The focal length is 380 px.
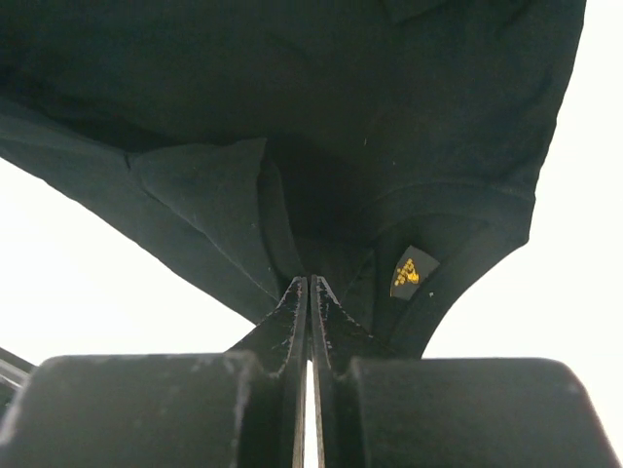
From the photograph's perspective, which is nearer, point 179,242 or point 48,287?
point 179,242

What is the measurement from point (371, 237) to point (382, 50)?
5.96 inches

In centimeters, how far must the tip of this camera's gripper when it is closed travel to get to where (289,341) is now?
6.5

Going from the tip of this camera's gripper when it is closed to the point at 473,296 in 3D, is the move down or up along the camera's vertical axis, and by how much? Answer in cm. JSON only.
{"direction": "down", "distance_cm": 3.1}

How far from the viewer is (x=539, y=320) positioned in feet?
1.016

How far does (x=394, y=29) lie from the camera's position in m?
0.292

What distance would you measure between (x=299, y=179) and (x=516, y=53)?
0.192 meters

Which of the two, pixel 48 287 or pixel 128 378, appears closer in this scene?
pixel 128 378

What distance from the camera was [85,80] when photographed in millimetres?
342

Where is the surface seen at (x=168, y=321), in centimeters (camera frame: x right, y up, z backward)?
(-15.3, -8.7, -40.3)

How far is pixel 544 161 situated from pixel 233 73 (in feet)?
0.863

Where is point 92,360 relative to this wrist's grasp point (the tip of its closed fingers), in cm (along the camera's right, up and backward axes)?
(-1.9, 0.7, 11.5)

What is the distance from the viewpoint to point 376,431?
3.0cm

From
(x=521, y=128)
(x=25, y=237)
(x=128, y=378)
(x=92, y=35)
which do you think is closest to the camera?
(x=128, y=378)

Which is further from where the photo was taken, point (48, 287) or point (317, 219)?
point (48, 287)

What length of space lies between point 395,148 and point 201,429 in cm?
30.6

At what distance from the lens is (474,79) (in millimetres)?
288

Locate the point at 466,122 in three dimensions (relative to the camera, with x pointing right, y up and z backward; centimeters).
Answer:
(12.1, 9.1, -29.5)

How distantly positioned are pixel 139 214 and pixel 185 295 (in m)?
0.098

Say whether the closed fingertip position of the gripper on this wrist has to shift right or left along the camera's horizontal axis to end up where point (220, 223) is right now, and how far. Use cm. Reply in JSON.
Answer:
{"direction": "left", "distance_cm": 6.0}

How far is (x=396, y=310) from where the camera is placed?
0.339 meters

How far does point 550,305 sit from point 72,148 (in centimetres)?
42.5

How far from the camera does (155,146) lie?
334 millimetres

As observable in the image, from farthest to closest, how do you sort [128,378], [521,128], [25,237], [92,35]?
[25,237]
[92,35]
[521,128]
[128,378]

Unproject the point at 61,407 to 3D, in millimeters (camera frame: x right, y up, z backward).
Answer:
(-21, -14, -31)

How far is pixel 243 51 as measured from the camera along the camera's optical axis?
32.1 cm

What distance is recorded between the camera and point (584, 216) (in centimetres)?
28.8
